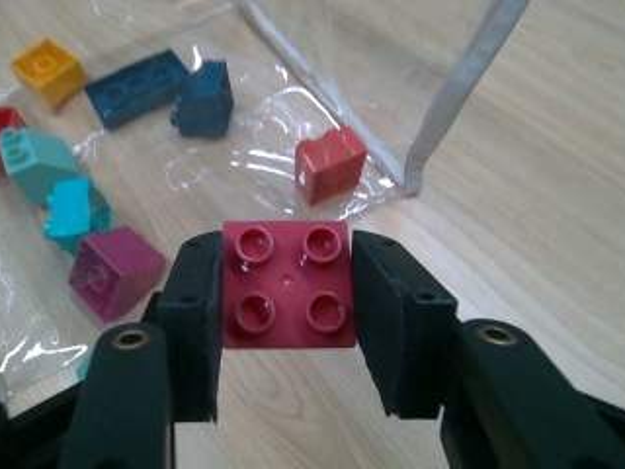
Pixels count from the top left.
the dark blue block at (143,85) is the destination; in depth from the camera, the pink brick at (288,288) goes farther
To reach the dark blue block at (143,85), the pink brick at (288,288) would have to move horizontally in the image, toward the left.
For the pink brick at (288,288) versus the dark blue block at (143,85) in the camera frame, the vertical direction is down.
